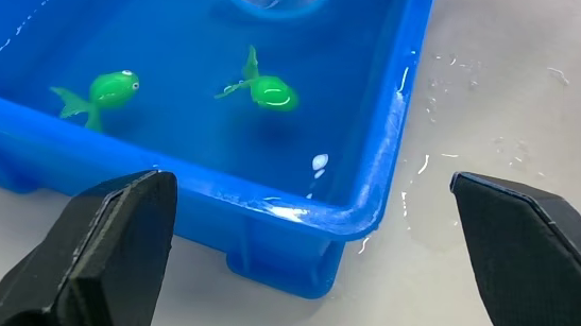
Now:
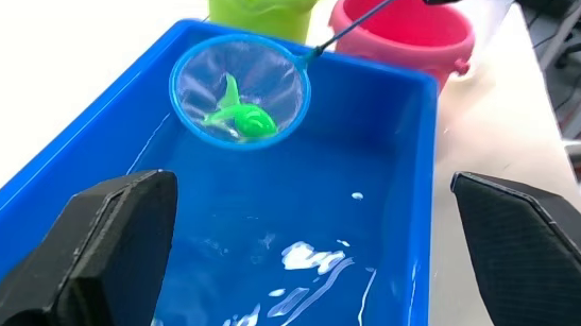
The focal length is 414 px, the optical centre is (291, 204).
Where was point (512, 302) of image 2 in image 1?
on the gripper
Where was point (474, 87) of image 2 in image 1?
out of view
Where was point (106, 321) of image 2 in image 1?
on the gripper
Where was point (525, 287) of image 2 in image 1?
on the gripper
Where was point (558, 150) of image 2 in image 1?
out of view
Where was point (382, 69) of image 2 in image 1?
out of view
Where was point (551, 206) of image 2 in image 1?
on the gripper
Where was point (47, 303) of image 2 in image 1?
on the gripper
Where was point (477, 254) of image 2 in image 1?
on the gripper
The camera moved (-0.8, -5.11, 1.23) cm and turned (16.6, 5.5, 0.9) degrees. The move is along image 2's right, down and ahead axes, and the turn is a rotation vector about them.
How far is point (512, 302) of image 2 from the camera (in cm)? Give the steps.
Match in image 1: it moves with the camera, so can't triangulate
Depth by eye ≈ 7.5 cm
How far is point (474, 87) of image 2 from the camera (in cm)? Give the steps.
Match in image 1: out of view, so can't triangulate
Depth by eye ≈ 44.9 cm
